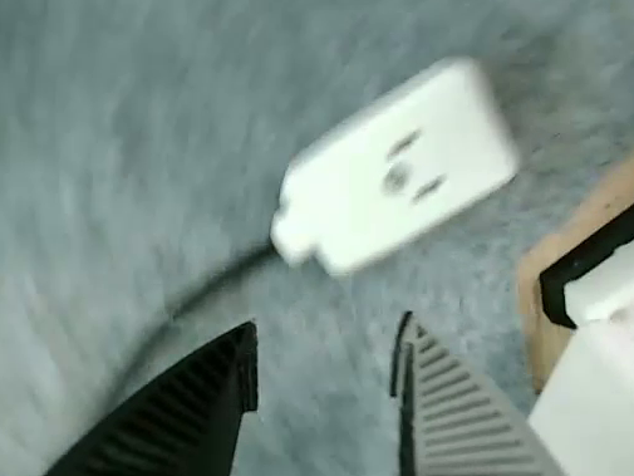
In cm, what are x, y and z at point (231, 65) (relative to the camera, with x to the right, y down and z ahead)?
(-2.1, -4.2, 14.0)

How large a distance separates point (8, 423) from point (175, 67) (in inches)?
5.24

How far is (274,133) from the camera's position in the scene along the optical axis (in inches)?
5.76

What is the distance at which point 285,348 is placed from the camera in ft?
0.564

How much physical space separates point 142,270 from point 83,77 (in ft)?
0.179

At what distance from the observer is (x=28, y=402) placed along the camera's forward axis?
0.181m

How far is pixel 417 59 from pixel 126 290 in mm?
103

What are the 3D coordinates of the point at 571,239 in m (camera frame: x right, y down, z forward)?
(0.068, 0.000, 0.156)

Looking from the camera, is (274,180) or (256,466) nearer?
(274,180)

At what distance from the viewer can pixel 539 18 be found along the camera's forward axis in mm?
136

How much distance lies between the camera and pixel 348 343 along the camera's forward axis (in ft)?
0.560

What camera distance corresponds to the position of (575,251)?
6.18 inches

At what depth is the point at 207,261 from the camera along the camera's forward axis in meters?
0.161

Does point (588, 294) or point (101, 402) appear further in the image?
point (101, 402)

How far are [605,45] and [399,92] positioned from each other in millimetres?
48

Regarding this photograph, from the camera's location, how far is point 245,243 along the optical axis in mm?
158

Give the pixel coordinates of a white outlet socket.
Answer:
[396, 183]

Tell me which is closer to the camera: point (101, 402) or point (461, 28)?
point (461, 28)
